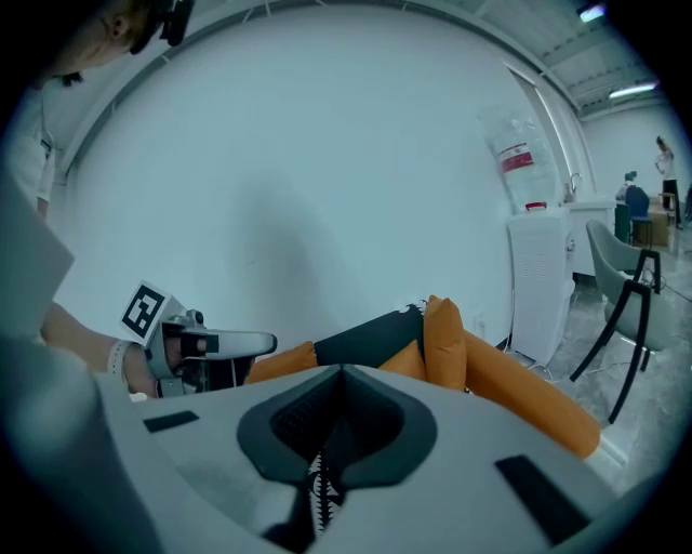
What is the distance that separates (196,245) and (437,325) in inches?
34.91

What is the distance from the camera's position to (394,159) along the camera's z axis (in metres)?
0.522

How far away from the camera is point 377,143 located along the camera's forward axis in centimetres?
50.5

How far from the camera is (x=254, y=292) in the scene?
554mm

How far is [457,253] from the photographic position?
1.993ft

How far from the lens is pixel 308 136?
0.476 metres

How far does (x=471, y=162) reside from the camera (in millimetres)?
540

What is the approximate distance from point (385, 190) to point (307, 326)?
22.72 inches

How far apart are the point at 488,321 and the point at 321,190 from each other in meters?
1.001

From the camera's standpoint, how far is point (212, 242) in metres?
0.509

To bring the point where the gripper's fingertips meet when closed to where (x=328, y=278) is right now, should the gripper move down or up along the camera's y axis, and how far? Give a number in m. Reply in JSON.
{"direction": "up", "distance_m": 0.057}

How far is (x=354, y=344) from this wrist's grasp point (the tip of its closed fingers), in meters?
0.505

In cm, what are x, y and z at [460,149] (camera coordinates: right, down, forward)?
(51.1, -58.4, 52.8)

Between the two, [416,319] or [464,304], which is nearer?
[416,319]

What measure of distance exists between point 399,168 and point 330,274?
1.571ft

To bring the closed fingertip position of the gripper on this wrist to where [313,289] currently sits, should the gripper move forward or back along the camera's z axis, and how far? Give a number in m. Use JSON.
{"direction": "forward", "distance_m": 0.467}

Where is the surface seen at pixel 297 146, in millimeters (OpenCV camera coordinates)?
(-174, -480, 480)

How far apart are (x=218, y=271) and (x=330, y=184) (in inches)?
20.54

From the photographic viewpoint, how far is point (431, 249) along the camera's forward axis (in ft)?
1.952

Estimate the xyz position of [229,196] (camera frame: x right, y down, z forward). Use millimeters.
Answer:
(-427, -306, 487)

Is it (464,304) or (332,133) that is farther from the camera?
(464,304)

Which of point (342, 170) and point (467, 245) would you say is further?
point (467, 245)

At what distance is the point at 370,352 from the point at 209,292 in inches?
26.16

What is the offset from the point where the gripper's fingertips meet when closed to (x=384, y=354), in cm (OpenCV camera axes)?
(14.0, 20.7, 42.5)

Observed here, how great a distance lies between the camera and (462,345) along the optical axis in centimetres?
38.1
